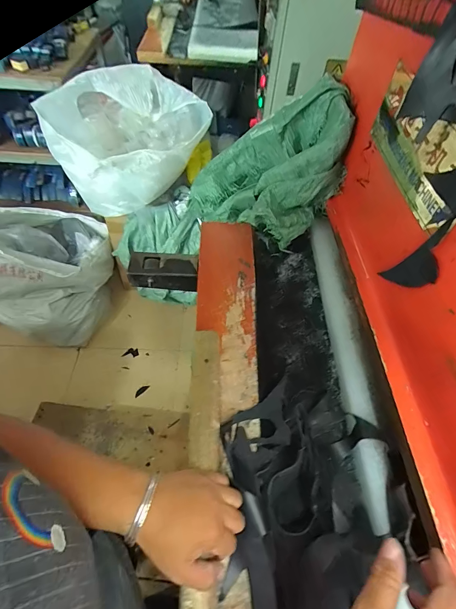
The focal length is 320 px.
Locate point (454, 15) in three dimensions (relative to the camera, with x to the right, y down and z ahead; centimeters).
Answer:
(23.9, -30.5, 33.8)

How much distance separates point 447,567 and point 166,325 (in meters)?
1.494

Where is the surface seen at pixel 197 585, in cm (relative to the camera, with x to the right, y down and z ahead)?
(-3.0, 27.3, 31.2)

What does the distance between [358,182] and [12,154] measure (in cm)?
110.9

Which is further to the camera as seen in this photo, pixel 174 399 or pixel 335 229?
pixel 174 399

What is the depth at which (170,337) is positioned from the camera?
164.3 centimetres

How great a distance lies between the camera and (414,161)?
42.2 centimetres

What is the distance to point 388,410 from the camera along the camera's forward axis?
0.449 meters

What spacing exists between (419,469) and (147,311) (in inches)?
57.84

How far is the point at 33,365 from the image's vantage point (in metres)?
1.503

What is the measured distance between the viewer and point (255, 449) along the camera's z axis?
44.3cm

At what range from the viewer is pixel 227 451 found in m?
0.436

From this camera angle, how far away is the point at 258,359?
1.725 ft

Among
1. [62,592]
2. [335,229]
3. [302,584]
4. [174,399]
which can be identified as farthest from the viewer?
[174,399]

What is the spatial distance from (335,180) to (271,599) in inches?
26.27

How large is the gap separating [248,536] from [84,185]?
1.124 metres

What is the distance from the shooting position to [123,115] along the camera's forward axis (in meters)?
1.002

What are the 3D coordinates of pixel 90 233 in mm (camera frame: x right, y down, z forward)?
(-631, -326, 1472)

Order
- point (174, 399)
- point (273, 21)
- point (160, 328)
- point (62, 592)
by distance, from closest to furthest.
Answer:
point (62, 592)
point (273, 21)
point (174, 399)
point (160, 328)

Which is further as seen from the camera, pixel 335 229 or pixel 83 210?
pixel 83 210

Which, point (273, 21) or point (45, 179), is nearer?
point (273, 21)

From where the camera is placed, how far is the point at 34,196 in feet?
4.527

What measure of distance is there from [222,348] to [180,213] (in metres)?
0.931
